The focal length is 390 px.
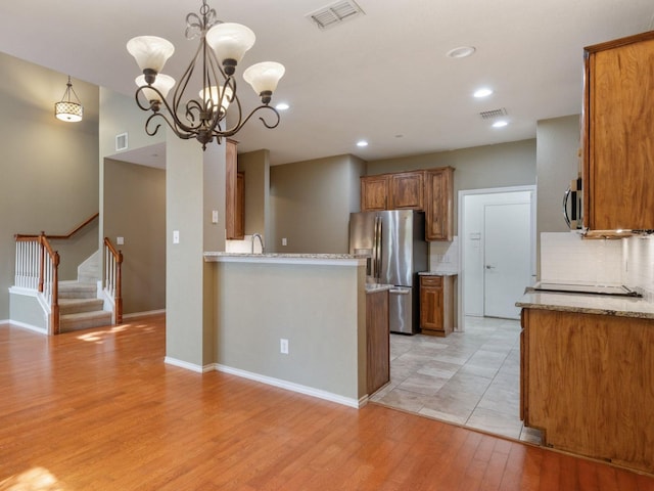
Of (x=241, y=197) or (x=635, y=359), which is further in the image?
(x=241, y=197)

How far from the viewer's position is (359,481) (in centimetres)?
191

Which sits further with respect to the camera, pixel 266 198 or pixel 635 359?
pixel 266 198

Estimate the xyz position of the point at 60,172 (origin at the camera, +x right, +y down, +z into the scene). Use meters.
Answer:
(-4.42, -1.21, 6.41)

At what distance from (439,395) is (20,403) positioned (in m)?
3.15

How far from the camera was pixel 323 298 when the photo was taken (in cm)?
298

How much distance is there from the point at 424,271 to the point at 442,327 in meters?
0.89

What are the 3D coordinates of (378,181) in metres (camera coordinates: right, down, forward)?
(0.80, -1.00, 6.01)

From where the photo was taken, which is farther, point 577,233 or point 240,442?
point 577,233

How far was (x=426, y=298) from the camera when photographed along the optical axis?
5.31 m

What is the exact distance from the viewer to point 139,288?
20.8ft

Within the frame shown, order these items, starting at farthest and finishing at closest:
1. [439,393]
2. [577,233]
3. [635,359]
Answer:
1. [577,233]
2. [439,393]
3. [635,359]

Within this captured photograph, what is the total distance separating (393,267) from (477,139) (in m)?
2.02

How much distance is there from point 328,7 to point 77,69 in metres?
2.11

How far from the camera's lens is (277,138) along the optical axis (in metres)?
5.08

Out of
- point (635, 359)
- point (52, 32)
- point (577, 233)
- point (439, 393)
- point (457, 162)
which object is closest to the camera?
point (635, 359)

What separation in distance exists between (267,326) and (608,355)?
93.3 inches

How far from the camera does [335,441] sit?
2.30 meters

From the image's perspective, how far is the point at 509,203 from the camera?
248 inches

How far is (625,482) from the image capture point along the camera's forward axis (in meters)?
1.91

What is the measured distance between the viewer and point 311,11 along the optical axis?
227 cm

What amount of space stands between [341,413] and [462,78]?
2795mm

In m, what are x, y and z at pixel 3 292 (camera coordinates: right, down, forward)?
(-4.84, 0.70, 5.77)
